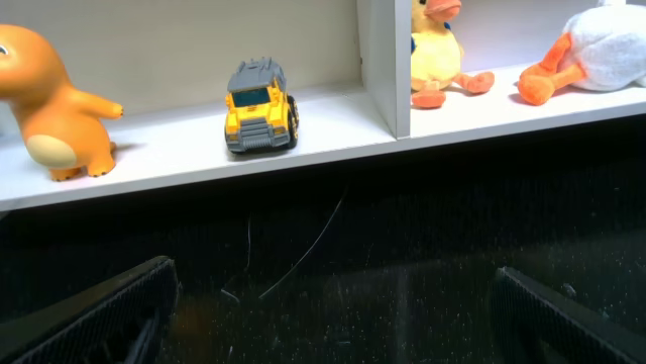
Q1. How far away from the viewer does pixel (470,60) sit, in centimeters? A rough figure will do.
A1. 41 cm

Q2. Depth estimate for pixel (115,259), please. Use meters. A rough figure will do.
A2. 0.36 m

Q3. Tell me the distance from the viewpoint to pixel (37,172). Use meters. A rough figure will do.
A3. 0.35 m

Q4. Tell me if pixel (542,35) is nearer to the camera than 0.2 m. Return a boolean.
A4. False

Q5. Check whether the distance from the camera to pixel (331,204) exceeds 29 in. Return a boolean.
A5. False

